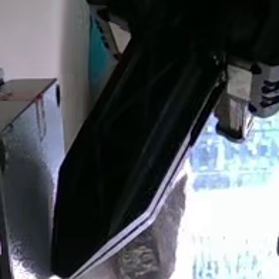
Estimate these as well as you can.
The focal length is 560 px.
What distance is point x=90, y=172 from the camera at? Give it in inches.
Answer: ~5.4 in
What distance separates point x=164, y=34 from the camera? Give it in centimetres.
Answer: ~14.4 cm
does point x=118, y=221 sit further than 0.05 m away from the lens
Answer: Yes
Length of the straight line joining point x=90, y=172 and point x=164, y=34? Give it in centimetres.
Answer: ~3.9 cm
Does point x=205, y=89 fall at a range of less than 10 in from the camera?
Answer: Yes
